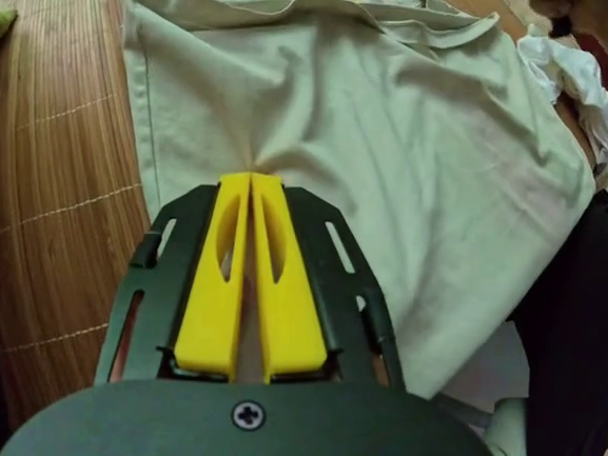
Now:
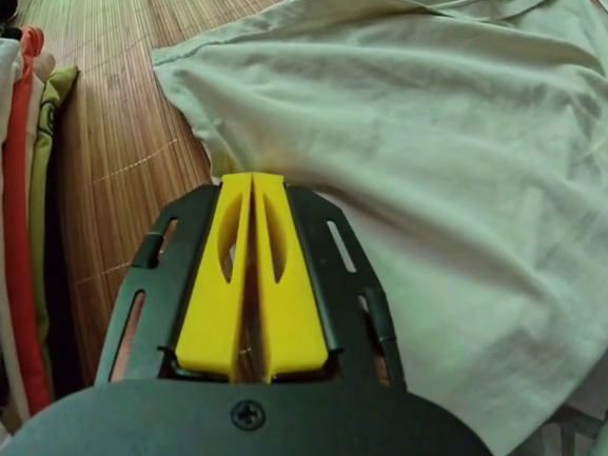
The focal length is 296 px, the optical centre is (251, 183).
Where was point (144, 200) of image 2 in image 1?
[69, 152]
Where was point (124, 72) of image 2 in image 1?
[65, 22]
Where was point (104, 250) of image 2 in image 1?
[23, 199]
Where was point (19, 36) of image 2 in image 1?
out of view
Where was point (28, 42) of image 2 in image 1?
out of view
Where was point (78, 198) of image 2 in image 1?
out of view
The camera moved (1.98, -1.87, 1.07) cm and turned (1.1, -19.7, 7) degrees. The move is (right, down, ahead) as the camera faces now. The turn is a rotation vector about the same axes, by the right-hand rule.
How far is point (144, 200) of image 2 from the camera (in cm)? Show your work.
Same point in image 1: (69, 152)
Lens distortion: too large to triangulate
Estimated depth: about 20.7 cm
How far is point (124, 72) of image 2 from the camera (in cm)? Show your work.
Same point in image 1: (65, 22)
Lens distortion: too large to triangulate
Estimated depth: about 26.9 cm
